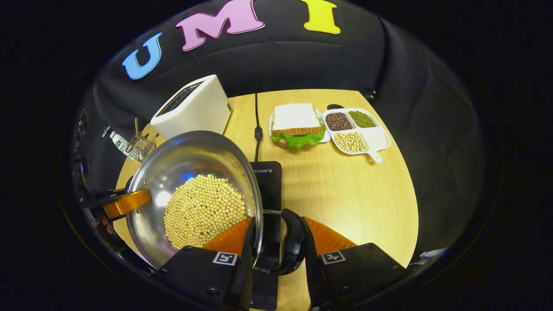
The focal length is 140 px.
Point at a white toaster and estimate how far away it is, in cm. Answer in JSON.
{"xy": [196, 110], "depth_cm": 24.3}
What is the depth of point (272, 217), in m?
0.186
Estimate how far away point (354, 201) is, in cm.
21.3
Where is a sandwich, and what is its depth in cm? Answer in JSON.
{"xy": [298, 128], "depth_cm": 26.8}
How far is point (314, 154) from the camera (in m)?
0.285
